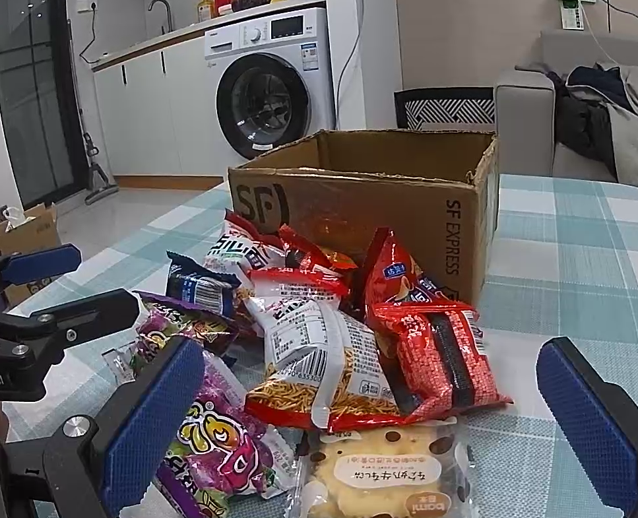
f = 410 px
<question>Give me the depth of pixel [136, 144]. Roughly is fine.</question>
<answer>90 inches from the camera.</answer>
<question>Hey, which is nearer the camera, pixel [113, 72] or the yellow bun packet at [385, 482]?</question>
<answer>The yellow bun packet at [385, 482], I think.</answer>
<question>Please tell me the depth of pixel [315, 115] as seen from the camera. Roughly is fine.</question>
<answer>About 65 inches.</answer>
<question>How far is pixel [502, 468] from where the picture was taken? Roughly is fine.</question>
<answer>Close to 6 inches.</answer>
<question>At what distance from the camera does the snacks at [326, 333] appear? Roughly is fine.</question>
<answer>About 8 inches.</answer>
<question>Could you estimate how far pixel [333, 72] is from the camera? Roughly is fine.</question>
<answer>Maybe 61 inches.</answer>
